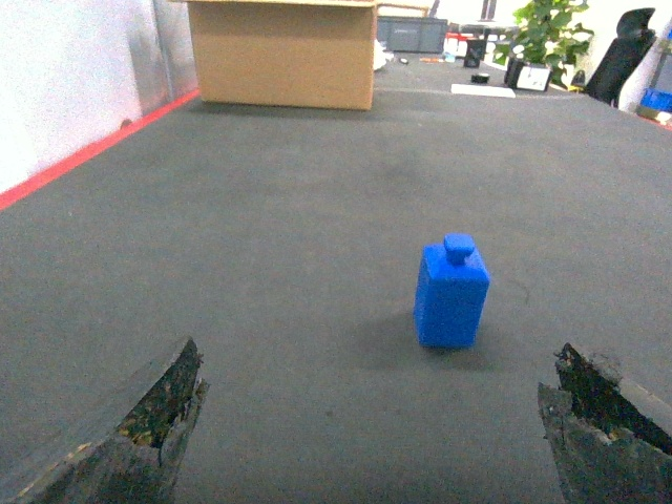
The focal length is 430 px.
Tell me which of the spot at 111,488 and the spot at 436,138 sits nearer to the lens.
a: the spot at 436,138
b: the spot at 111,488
b
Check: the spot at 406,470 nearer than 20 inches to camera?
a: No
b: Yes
b
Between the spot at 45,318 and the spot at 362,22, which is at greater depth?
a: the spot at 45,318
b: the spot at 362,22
b
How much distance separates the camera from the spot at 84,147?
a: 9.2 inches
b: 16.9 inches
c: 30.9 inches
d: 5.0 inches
c
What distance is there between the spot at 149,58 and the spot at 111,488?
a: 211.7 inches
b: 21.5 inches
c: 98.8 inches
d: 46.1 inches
d
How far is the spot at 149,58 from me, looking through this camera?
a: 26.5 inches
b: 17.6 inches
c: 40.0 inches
c
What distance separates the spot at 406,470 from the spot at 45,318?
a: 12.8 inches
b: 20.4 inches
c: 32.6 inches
a
